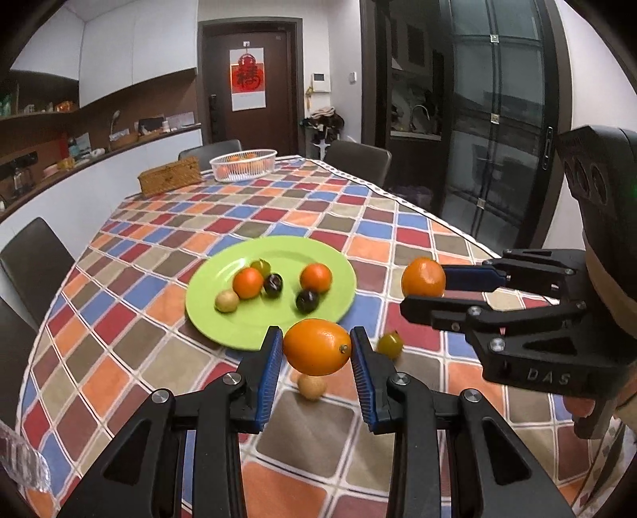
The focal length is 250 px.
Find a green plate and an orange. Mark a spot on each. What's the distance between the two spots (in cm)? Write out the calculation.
Green plate: at (319, 255), depth ≈ 35.8 cm
Orange: at (317, 347), depth ≈ 10.7 cm
Difference in the image plane ≈ 5.7 cm
Depth difference = 35.8 − 10.7 = 25.1 cm
Distance = √(difference in the image plane² + depth difference²) = √(5.7² + 25.1²) = 25.7 cm
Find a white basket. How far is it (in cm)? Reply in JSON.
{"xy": [244, 163], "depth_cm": 77.7}
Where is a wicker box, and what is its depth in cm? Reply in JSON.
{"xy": [169, 175], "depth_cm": 76.2}
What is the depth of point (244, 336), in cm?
23.7
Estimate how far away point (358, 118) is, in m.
1.743
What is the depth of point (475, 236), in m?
1.240
